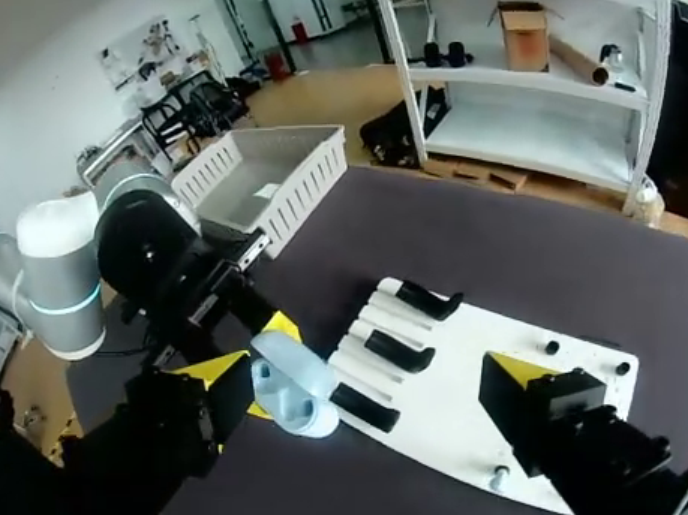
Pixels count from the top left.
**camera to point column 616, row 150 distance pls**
Its depth is about 108.5 centimeters.

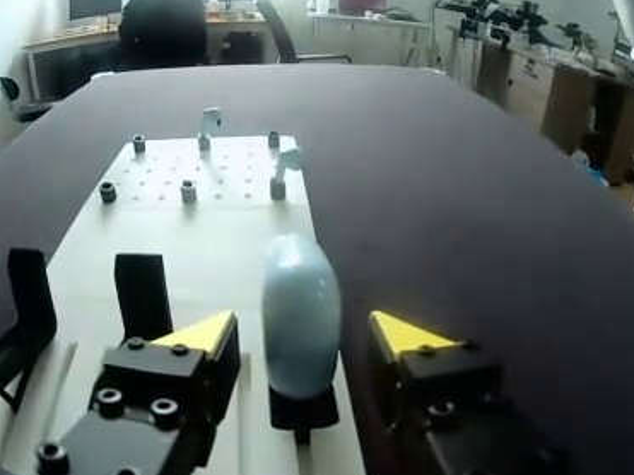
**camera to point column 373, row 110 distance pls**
Its depth is about 41.3 centimeters.

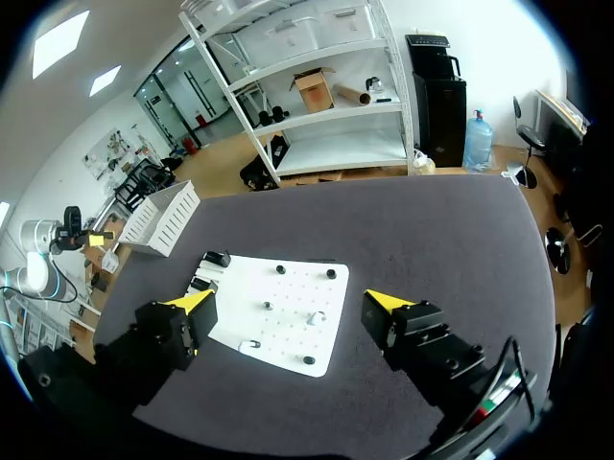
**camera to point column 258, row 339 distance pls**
Its depth is about 24.8 centimeters.

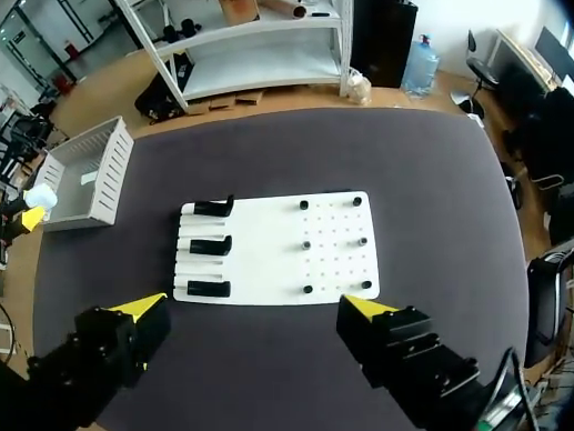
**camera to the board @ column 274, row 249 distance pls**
Its depth is about 32.7 centimeters.

